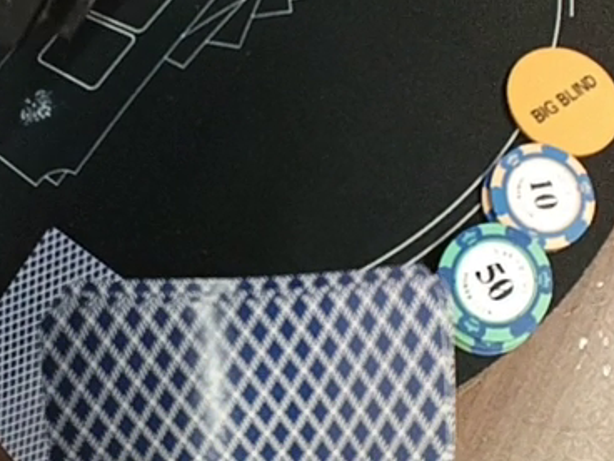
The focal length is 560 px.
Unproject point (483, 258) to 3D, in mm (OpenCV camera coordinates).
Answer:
(59, 9, 181)

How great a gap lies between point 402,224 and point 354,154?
3.3cm

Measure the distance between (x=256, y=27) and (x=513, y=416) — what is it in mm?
186

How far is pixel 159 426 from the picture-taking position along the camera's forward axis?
0.066m

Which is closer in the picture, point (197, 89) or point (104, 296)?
point (104, 296)

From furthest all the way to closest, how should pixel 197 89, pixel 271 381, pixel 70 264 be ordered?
1. pixel 197 89
2. pixel 70 264
3. pixel 271 381

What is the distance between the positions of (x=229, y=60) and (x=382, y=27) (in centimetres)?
6.7

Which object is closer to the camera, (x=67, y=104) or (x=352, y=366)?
(x=352, y=366)

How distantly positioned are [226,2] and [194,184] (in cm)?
9.1

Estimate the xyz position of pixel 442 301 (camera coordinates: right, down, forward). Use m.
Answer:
(0.018, 0.009, 0.071)

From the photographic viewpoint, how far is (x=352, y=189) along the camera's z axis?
205 mm

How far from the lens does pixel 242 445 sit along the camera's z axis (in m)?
0.066

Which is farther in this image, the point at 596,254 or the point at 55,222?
the point at 55,222

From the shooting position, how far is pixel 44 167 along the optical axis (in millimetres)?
225

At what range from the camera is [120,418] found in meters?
0.066

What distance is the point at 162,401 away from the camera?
67 mm

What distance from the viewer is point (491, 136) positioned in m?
0.205

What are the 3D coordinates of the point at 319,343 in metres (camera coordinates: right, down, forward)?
(0.002, 0.014, 0.067)

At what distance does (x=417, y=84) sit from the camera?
8.49 inches

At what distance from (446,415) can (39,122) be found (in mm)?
228

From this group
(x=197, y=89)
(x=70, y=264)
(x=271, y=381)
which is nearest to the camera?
(x=271, y=381)

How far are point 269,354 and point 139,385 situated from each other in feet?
0.056

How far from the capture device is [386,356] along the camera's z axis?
0.069 metres
